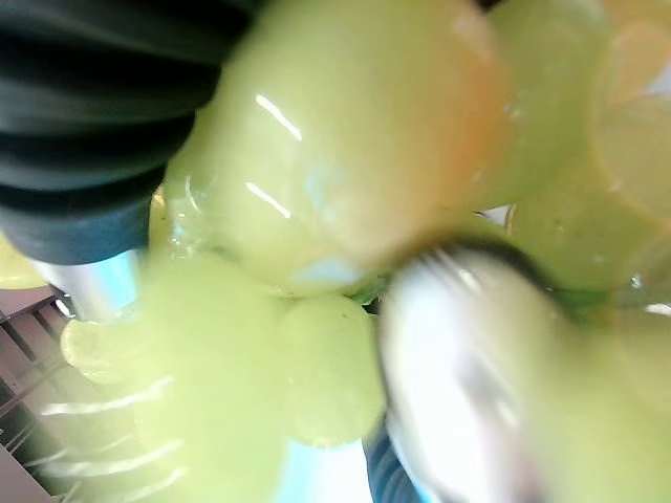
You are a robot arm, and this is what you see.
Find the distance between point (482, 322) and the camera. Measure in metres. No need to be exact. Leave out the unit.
0.07
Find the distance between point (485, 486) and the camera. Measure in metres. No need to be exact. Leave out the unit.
0.07
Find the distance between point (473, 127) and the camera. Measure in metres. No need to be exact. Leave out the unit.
0.07
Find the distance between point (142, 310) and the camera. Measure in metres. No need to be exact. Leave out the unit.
0.09
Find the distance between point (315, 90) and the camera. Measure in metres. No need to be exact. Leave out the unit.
0.06
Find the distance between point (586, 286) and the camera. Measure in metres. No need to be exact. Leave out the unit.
0.10
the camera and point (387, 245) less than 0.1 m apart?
yes
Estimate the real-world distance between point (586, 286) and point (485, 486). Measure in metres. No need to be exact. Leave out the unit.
0.06
